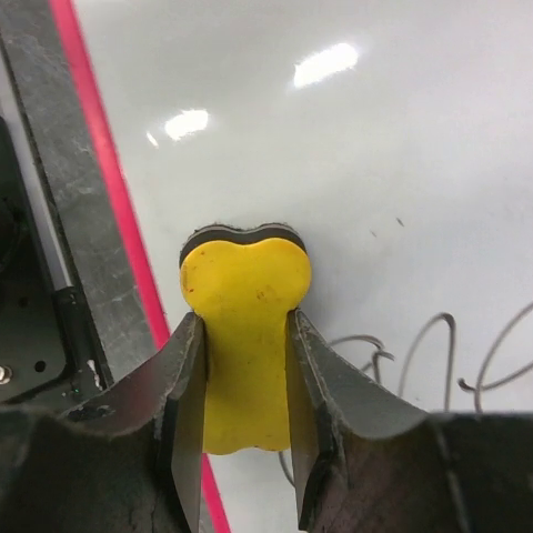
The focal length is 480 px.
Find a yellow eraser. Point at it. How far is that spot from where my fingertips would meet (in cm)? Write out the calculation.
Where the fingertips would meet: at (248, 322), depth ≈ 15.0 cm
Yellow eraser: at (247, 283), depth ≈ 13.8 cm
Ahead = object depth - fingertip depth = 13.8 - 15.0 = -1.2 cm
Right of the fingertips ≈ 0.0 cm
Down from the fingertips ≈ -1.2 cm
Distance = √(ahead² + right² + down²) = √((-1.2)² + 0.0² + (-1.2)²) = 1.7 cm
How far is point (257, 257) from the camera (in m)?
0.138
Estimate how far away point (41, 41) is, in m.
0.355
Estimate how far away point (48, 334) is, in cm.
26.2
